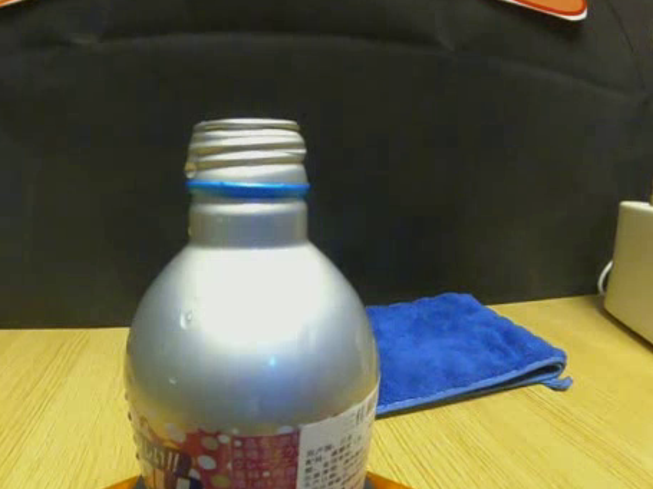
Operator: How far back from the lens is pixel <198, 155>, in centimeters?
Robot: Pixel <198, 155> is at a depth of 9.2 centimeters.
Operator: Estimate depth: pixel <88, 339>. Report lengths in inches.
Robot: From the viewpoint of this photo, pixel <88, 339> is 14.6 inches away.
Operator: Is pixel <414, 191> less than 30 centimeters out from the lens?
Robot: no
